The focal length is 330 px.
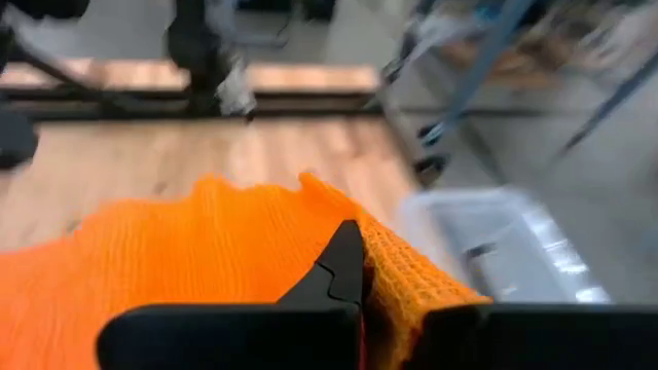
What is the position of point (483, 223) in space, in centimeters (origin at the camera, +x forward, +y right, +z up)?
(38.5, 18.0, -4.7)

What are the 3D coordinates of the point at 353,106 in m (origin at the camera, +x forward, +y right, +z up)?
(0.711, 0.053, 0.163)

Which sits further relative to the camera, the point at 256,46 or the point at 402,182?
the point at 256,46

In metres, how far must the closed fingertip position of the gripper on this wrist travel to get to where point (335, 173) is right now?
0.491

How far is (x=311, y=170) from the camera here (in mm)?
592

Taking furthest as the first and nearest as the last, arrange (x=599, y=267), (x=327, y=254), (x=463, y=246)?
1. (x=599, y=267)
2. (x=463, y=246)
3. (x=327, y=254)

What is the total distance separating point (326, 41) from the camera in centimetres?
236.2

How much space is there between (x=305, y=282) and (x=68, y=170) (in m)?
0.576

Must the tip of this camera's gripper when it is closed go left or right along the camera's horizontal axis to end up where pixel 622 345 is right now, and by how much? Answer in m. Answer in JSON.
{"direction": "right", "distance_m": 0.021}

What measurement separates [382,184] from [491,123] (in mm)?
1788

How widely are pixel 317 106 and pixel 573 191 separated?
180.0cm

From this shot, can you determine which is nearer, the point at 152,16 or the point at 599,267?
the point at 599,267

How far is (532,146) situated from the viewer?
2020 mm

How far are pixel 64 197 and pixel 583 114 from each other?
2988 millimetres

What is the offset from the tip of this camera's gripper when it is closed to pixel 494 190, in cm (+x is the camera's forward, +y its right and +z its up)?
(31.0, 19.8, 0.9)

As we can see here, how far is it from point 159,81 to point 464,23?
165.6 centimetres

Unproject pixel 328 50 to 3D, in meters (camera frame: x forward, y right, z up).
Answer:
(2.287, 0.003, 0.907)

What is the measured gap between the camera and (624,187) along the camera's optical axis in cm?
194.8

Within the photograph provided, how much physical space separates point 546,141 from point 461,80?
95.7 centimetres

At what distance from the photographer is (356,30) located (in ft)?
8.426

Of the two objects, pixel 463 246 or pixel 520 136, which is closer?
pixel 463 246

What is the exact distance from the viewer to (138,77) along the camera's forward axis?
2.133 feet

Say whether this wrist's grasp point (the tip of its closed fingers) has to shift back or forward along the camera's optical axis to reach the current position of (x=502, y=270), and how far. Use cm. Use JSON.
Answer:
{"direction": "forward", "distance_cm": 23.9}

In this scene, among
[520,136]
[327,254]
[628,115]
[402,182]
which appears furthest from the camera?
[628,115]

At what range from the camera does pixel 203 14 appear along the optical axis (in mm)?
479

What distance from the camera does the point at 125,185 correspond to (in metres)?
0.498

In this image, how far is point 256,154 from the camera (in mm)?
588
